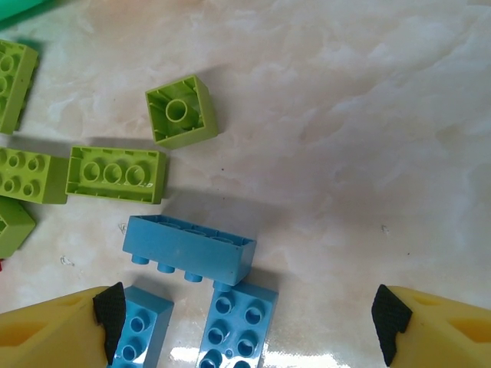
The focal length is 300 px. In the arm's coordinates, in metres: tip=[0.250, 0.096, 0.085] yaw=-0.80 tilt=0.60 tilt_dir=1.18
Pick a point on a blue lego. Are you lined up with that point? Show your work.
Blue lego: at (210, 253)
Spot straight below the gripper: (283, 263)
Gap right in the image ≈ -0.031 m
Gap up in the image ≈ 0.009 m
Image right, in the arm's axes = (cos(yaw), sin(yaw)) = (cos(-0.80), sin(-0.80)) = (0.697, -0.717)
Image up, in the arm's axes = (-sin(yaw), cos(yaw)) = (0.717, 0.697)
Move = gap right × image right + gap up × image up = -0.031 × (0.697, -0.717) + 0.009 × (0.717, 0.697) = (-0.015, 0.028) m
Target = tip + move = (0.250, 0.096) + (-0.015, 0.028) = (0.235, 0.124) m
Distance to move = √((-0.015)² + 0.028²) = 0.032 m
Lined up (within 0.02 m)? 0.032 ≥ 0.02, so no
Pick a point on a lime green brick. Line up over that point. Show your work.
Lime green brick: at (181, 113)
Spot straight below the gripper: (283, 263)
Gap right in the image ≈ -0.055 m
Gap up in the image ≈ 0.085 m
Image right, in the arm's axes = (cos(yaw), sin(yaw)) = (cos(-0.80), sin(-0.80)) = (0.697, -0.717)
Image up, in the arm's axes = (-sin(yaw), cos(yaw)) = (0.717, 0.697)
Move = gap right × image right + gap up × image up = -0.055 × (0.697, -0.717) + 0.085 × (0.717, 0.697) = (0.023, 0.099) m
Target = tip + move = (0.250, 0.096) + (0.023, 0.099) = (0.273, 0.195) m
Distance to move = √(0.023² + 0.099²) = 0.102 m
Lined up before moving (within 0.02 m)? 0.102 ≥ 0.02, so no
